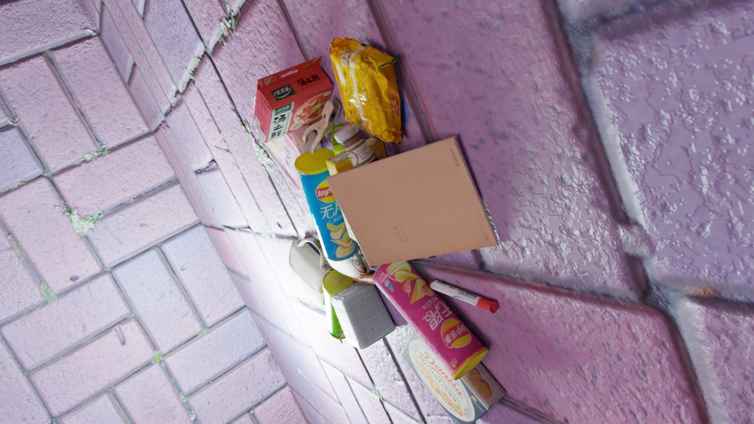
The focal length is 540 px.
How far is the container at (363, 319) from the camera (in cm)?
113.1
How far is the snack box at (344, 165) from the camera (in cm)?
82.0
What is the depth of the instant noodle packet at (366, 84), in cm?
71.4
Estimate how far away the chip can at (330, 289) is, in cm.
126.6
